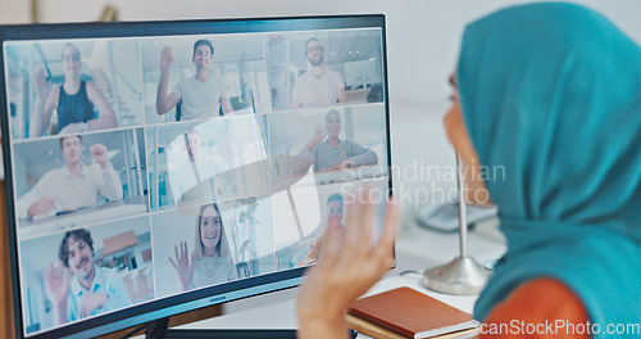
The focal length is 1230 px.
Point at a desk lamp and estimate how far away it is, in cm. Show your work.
Position in the image: (460, 265)
Endpoints: (455, 293), (458, 154)
Apparent size = √((458 − 455)² + (293 − 154)²) = 139 px
True size ≈ 24.0 cm
Distance = focal length × true size / apparent size = 1230 × 24.0 / 139 = 212.4 cm
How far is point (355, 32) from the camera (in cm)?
186.6
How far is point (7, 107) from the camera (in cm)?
157.6
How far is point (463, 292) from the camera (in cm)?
210.7
